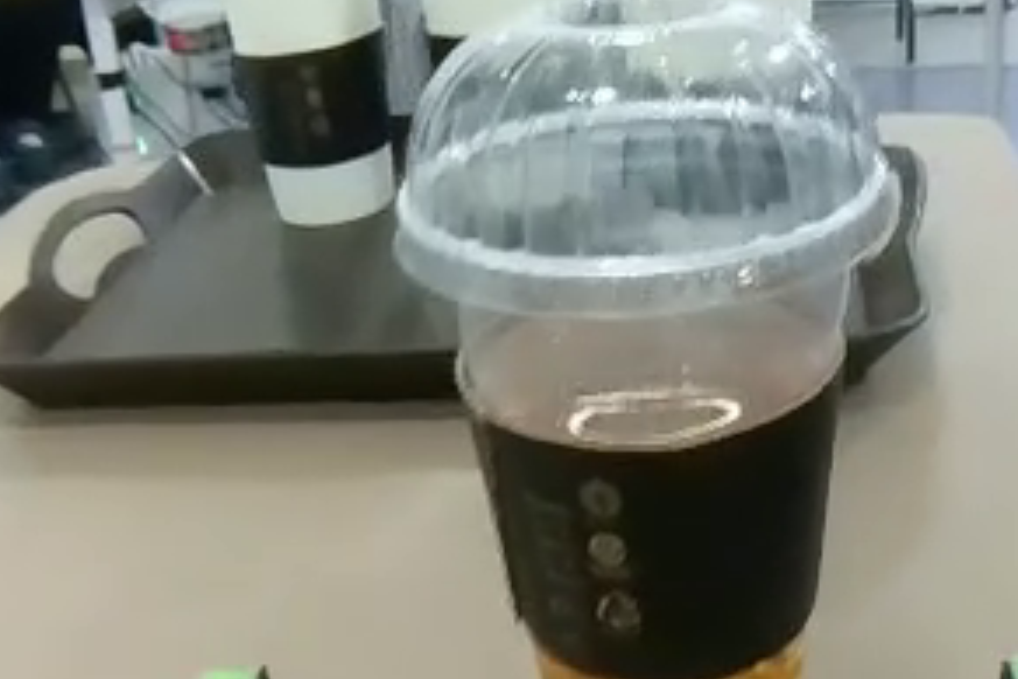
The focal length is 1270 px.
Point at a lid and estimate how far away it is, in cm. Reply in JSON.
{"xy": [627, 152], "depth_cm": 19.9}
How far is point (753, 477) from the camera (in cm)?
22.7
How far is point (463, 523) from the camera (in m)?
0.396
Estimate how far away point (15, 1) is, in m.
2.625
